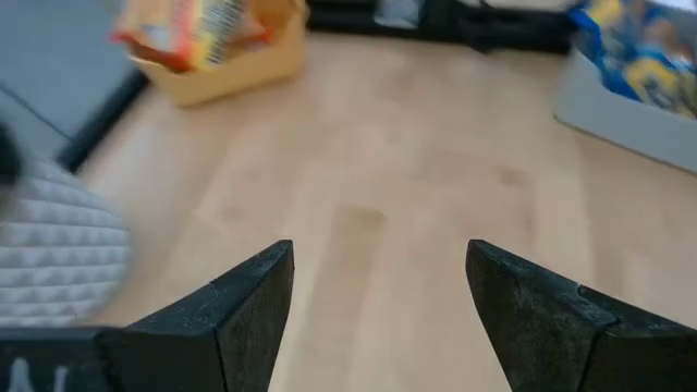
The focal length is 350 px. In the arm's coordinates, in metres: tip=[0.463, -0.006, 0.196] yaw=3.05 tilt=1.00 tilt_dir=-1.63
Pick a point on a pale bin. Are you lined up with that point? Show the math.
Pale bin: pixel (621, 110)
Where the gripper would land if it went straight down: (377, 380)
Error right in the image ≈ 0.245 m
Error up in the image ≈ 0.222 m
Image right, in the arm's axes = (cos(yaw), sin(yaw)) = (cos(3.05), sin(3.05)) = (-0.996, 0.091)
Image up, in the arm's axes = (-sin(yaw), cos(yaw)) = (-0.091, -0.996)
Move = error right × image right + error up × image up = 0.245 × (-0.996, 0.091) + 0.222 × (-0.091, -0.996) = (-0.264, -0.199) m
Target = tip + move = (0.463, -0.006) + (-0.264, -0.199) = (0.199, -0.205) m
Distance to move = √((-0.264)² + (-0.199)²) = 0.331 m
Lined up (within 0.02 m)? 0.331 ≥ 0.02, so no
